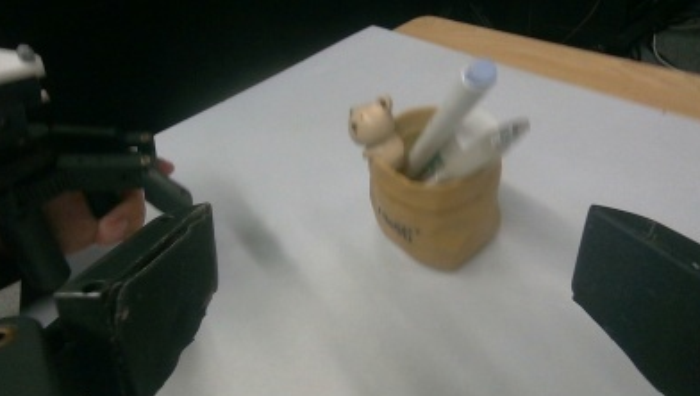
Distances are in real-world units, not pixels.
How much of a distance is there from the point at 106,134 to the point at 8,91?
0.05 meters

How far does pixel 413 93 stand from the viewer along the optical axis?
41.2 cm

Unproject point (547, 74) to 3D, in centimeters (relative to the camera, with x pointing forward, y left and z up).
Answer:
(41.4, -21.3, 13.4)

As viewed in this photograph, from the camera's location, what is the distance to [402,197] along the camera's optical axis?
8.39 inches

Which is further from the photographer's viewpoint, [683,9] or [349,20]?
[683,9]

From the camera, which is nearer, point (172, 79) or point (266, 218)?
point (266, 218)

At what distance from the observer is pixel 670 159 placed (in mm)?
267

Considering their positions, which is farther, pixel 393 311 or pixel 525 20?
pixel 525 20

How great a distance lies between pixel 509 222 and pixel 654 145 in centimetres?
12.9

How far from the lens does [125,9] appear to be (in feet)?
2.50

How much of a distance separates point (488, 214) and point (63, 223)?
243mm

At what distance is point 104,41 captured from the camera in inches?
30.08

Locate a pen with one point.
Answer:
(441, 116)

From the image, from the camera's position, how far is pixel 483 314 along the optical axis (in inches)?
8.69

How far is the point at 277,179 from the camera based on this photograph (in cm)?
36.1

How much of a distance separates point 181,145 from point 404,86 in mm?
264

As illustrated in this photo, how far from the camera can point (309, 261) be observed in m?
0.28

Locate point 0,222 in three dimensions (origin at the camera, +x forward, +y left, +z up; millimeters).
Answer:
(199, 178, -12)
